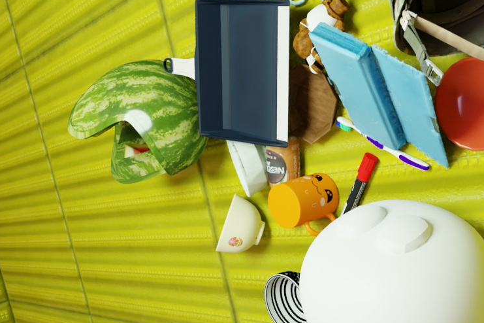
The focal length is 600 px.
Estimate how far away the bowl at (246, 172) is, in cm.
110.9
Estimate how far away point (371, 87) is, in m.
0.789
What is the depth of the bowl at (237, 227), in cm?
117.4
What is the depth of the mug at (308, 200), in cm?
102.0
